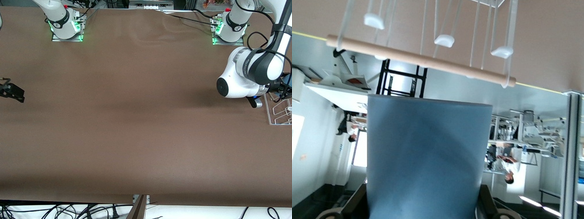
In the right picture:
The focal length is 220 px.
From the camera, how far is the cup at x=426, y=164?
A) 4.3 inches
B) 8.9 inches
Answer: A
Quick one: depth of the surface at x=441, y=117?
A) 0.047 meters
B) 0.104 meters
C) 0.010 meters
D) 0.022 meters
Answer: B
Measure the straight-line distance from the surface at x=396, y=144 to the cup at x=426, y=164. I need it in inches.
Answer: 0.7 inches
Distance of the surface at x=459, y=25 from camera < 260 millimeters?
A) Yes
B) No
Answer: B
